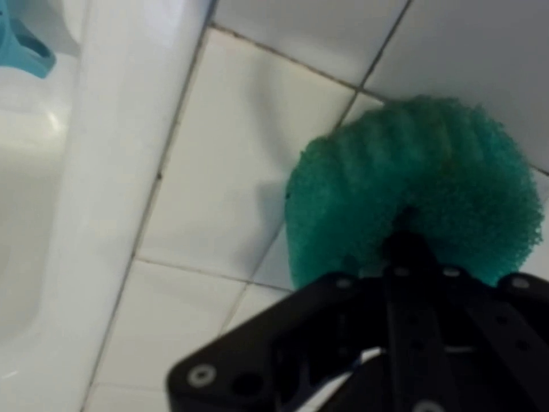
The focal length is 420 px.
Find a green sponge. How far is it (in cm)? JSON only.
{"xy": [420, 170], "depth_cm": 13.8}
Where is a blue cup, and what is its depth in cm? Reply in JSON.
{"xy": [0, 43], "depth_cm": 25.4}
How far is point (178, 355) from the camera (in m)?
0.237
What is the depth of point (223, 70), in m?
0.141
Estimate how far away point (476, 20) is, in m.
0.141
